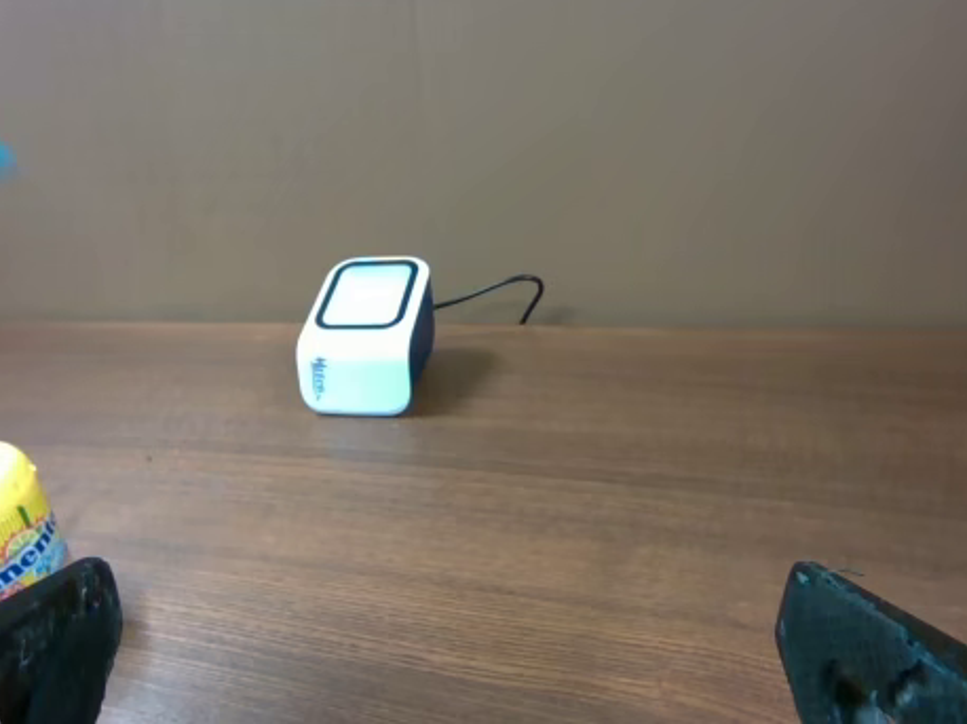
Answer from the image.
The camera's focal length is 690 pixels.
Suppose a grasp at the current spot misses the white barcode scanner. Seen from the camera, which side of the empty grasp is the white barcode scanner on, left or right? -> left
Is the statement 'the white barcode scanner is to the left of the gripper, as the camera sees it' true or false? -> true
